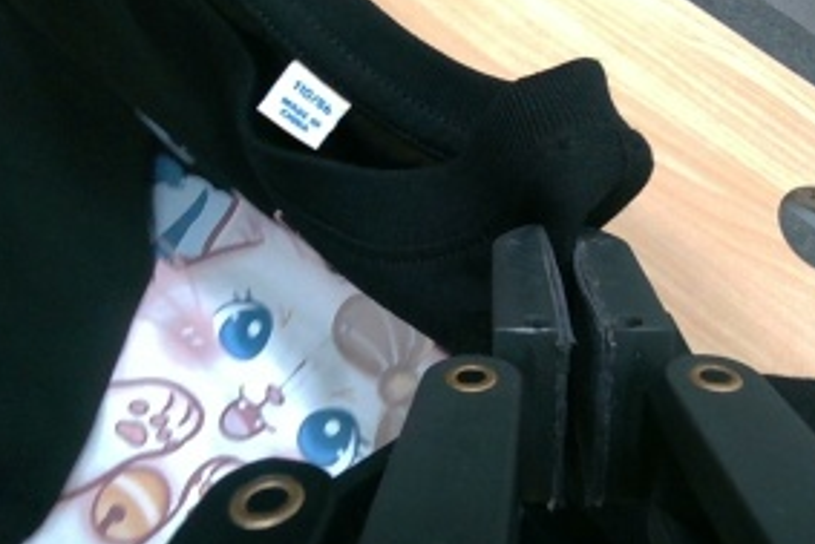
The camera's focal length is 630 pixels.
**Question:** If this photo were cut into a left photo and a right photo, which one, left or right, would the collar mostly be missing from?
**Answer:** left

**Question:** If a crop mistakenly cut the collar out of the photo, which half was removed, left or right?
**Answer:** right

